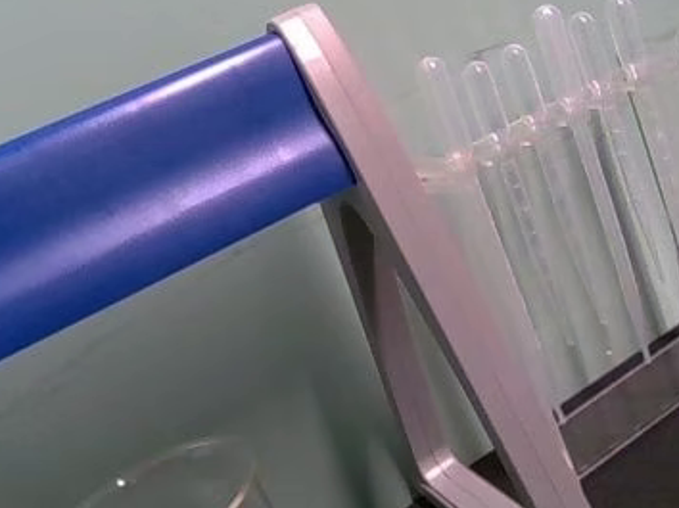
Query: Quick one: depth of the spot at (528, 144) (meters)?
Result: 0.505 meters
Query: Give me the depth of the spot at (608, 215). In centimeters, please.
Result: 53.2 centimeters
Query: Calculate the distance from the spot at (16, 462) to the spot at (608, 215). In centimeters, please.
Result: 41.1 centimeters
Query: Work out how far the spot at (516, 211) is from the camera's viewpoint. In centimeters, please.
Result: 51.0 centimeters
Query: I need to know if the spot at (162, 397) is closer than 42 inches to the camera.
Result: yes
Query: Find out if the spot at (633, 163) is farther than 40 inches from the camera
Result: no
